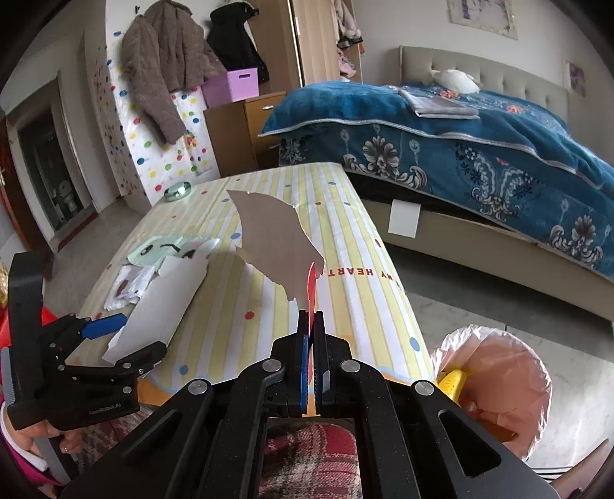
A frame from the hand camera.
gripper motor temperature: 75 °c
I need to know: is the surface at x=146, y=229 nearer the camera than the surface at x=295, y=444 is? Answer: no
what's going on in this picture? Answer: it's a bedroom seen from behind a black gripper, with pieces of card or paper on a table in front, a bed to the right, jackets hanging up at the back and someone's hand on the left.
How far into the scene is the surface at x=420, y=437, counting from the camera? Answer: Depth: 49 millimeters.
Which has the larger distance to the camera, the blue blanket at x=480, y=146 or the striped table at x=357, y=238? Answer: The blue blanket sits farther back.
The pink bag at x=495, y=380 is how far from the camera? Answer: About 284 millimeters.
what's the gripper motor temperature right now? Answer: the gripper motor is at 75 °c.
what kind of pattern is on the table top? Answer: it has pale yellow and white stripes with some coloured dots.
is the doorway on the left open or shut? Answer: it's open, and you can see into another room through it.
